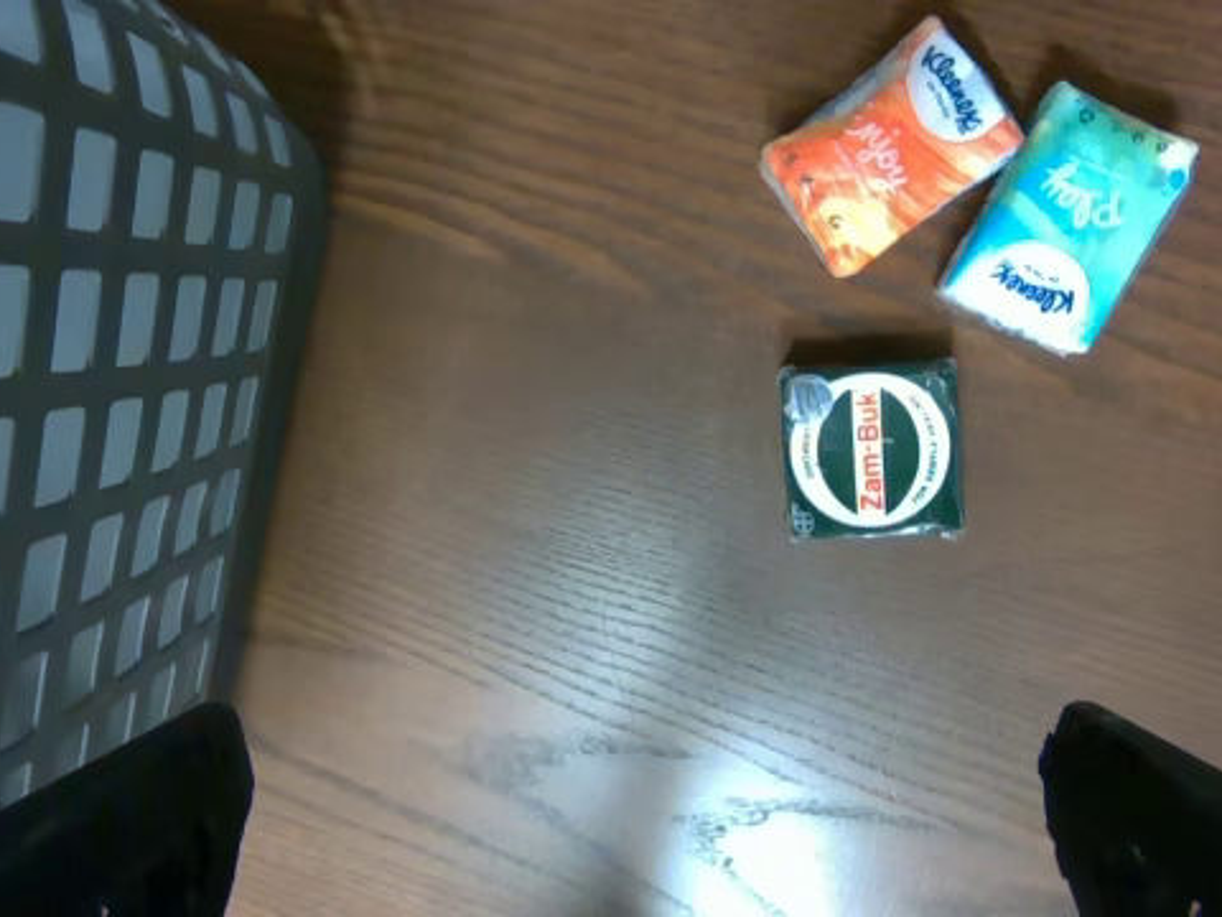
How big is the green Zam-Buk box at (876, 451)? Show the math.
True size ≈ 6.0 cm
Endpoints: (786, 456), (958, 447)
Size in pixels = √((958 - 786)² + (456 - 447)²) = 172 px
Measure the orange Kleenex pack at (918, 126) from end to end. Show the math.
True size ≈ 7.4 cm
Endpoints: (797, 218), (986, 76)
Size in pixels = √((986 - 797)² + (218 - 76)²) = 236 px
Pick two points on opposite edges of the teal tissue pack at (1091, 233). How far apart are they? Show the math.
True size ≈ 5.2 cm
Endpoints: (1000, 181), (1141, 262)
Size in pixels = √((1141 - 1000)² + (262 - 181)²) = 163 px
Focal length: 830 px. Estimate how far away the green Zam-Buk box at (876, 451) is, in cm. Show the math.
Distance = focal length · true size / size in pixels = 830 · 6.0 / 172 = 29.0 cm
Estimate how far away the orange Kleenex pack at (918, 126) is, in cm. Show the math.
Distance = focal length · true size / size in pixels = 830 · 7.4 / 236 = 26.0 cm
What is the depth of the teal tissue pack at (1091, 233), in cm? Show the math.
Distance = focal length · true size / size in pixels = 830 · 5.2 / 163 = 26.5 cm
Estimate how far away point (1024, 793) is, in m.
0.33
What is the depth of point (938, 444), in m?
0.29
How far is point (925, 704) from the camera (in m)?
0.33
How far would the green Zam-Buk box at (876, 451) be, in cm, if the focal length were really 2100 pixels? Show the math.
Distance = focal length · true size / size in pixels = 2100 · 6.0 / 172 = 73.3 cm
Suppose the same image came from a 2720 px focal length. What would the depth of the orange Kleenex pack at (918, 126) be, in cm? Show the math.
Distance = focal length · true size / size in pixels = 2720 · 7.4 / 236 = 85.3 cm
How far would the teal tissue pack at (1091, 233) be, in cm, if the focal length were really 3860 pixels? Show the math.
Distance = focal length · true size / size in pixels = 3860 · 5.2 / 163 = 123.1 cm
